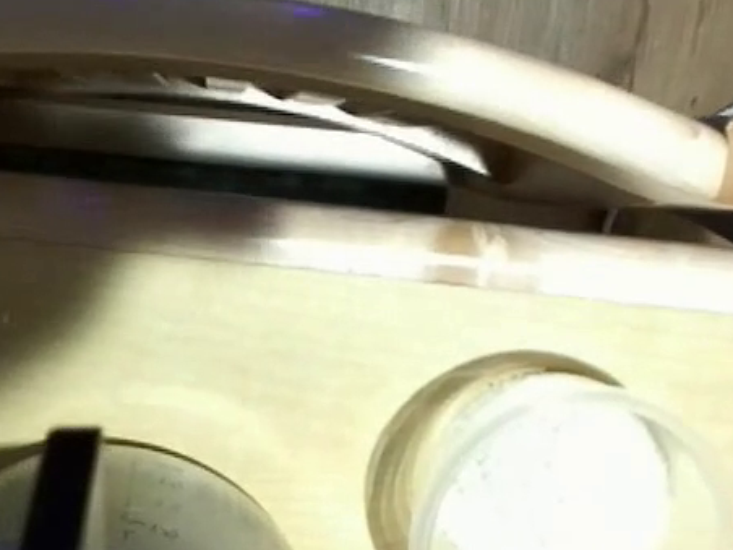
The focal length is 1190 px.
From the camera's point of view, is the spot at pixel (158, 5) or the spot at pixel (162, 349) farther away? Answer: the spot at pixel (162, 349)
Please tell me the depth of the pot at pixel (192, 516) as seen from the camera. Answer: 486 millimetres
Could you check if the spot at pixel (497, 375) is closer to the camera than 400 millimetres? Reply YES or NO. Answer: NO
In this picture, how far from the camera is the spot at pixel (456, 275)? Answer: 553 millimetres
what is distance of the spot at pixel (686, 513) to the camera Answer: 603 millimetres
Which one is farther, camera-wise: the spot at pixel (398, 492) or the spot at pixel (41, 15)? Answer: the spot at pixel (398, 492)
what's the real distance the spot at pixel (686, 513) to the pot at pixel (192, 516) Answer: 255 millimetres
